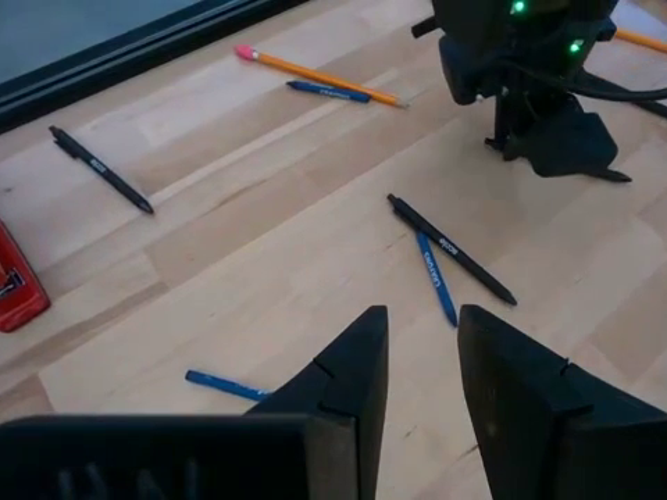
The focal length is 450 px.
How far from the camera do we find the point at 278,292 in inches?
14.70

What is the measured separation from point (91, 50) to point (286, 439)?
1.829 ft

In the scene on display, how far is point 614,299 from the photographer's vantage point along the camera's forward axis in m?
0.358

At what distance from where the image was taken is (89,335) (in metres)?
0.362

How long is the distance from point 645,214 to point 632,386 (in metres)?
0.169

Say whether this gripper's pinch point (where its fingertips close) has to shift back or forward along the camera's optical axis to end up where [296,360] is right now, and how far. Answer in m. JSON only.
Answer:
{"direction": "forward", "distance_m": 0.239}

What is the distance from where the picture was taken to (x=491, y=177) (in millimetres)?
420

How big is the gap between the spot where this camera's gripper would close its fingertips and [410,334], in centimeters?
25.2

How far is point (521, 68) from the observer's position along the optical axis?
323 mm

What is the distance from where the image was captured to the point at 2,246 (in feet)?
1.252

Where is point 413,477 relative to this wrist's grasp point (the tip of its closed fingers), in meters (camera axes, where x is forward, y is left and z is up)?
(0.197, -0.035, -0.137)

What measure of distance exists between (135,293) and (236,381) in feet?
0.371

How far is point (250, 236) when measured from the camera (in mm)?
398

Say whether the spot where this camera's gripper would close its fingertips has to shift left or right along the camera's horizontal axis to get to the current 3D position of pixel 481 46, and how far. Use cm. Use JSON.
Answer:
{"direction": "right", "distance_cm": 7.1}

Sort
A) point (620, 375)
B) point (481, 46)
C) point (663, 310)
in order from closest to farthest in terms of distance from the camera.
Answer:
1. point (481, 46)
2. point (620, 375)
3. point (663, 310)

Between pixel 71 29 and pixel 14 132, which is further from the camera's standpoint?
pixel 71 29

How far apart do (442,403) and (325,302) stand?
0.120 m

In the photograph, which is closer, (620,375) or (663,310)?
(620,375)

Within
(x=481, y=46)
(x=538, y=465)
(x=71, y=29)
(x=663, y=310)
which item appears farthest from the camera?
(x=71, y=29)

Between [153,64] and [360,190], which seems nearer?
[360,190]

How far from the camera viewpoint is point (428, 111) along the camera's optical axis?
461 mm

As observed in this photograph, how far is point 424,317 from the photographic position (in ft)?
1.175

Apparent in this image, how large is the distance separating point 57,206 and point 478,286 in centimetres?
37.4

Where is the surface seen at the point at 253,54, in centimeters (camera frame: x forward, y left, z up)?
(49.6, 8.5, 21.1)

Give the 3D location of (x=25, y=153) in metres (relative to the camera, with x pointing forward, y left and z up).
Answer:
(0.447, 0.286, 0.090)

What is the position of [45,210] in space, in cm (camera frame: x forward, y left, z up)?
(41.7, 25.1, 3.5)

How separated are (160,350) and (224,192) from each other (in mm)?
149
